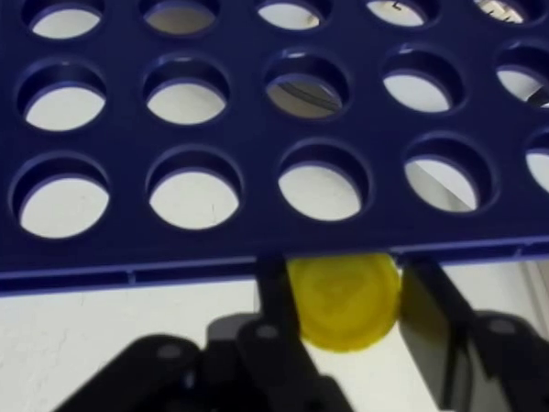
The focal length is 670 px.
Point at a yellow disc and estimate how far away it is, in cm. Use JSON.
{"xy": [344, 303], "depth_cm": 16.0}
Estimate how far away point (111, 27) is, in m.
0.19
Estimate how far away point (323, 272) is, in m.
0.16
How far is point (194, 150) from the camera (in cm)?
17.7
